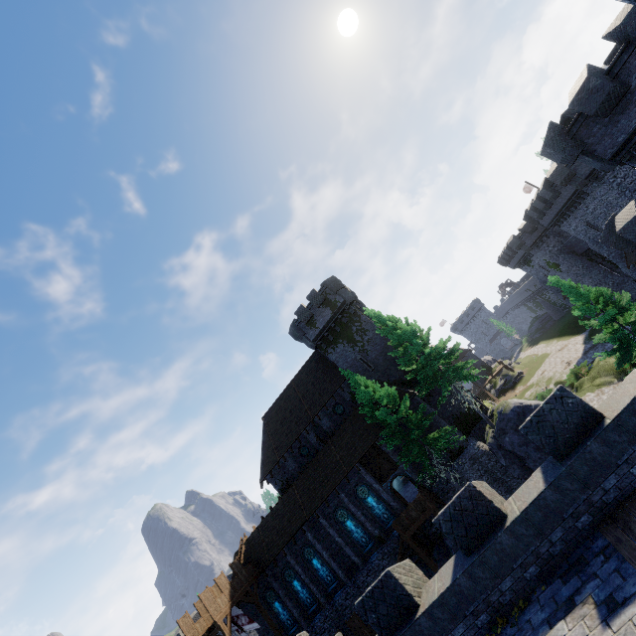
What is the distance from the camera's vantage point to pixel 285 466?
113 ft

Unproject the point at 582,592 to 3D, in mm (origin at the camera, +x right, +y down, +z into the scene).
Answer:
(4646, 4820, 5578)

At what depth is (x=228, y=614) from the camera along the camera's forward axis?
82.5 feet

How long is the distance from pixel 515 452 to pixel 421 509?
7930 millimetres

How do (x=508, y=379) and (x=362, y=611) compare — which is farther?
(x=508, y=379)

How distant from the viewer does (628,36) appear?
13.5m

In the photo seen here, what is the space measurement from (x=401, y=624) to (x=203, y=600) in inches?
992

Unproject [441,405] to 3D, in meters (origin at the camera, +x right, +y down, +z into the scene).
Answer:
(11.56, 8.21, 29.70)

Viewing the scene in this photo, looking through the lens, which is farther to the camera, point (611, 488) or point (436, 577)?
point (436, 577)

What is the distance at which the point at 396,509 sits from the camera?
1058 inches

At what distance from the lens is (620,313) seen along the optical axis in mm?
21766

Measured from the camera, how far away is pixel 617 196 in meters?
29.6

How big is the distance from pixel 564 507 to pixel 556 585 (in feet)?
4.65

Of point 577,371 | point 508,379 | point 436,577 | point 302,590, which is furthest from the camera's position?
point 508,379

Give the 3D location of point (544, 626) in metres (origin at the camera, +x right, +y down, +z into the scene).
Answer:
(4.07, 5.55, 5.72)

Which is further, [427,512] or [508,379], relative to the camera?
[508,379]

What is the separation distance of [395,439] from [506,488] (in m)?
9.17

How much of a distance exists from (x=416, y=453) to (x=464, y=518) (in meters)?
16.9

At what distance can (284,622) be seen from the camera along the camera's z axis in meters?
29.6

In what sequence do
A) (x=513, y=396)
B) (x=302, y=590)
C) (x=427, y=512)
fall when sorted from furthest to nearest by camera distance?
(x=513, y=396) > (x=302, y=590) > (x=427, y=512)

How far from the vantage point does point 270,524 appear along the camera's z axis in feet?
105

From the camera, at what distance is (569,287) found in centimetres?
2323

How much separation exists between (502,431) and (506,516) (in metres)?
18.6
